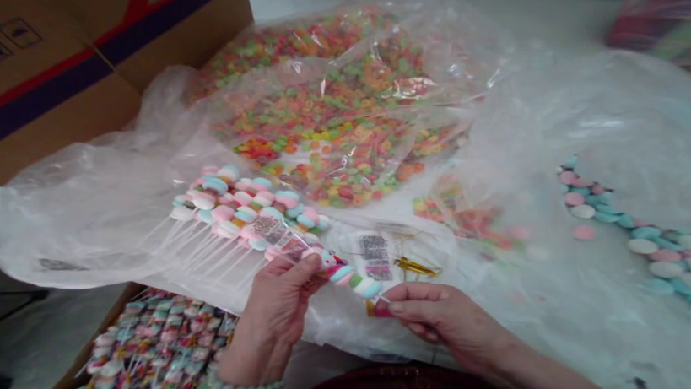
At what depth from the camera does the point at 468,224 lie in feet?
1.231

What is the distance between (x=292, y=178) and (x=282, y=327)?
274 mm

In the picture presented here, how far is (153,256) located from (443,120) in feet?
1.665

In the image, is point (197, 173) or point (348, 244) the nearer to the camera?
point (348, 244)

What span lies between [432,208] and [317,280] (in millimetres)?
203

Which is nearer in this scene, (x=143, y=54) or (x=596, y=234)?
(x=596, y=234)

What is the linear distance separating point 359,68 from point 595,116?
0.350 m

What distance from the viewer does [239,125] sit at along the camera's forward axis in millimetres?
462

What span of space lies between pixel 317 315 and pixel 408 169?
1.022 feet

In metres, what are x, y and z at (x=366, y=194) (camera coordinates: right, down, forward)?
(0.030, 0.000, 0.407)

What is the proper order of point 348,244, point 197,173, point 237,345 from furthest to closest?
point 197,173, point 348,244, point 237,345

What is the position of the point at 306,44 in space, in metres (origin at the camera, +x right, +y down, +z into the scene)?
(-0.066, -0.333, 0.456)

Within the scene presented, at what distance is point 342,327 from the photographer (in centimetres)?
31.0

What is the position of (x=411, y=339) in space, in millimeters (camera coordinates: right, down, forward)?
(75, 219, 311)

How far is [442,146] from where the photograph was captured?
17.63 inches

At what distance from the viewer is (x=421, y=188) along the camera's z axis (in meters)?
0.446

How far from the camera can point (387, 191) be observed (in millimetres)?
430

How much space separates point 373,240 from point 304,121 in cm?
30.5

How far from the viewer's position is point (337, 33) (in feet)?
1.497

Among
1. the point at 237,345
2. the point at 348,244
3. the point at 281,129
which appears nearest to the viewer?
the point at 237,345

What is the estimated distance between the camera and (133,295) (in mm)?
543

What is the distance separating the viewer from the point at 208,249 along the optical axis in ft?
1.184
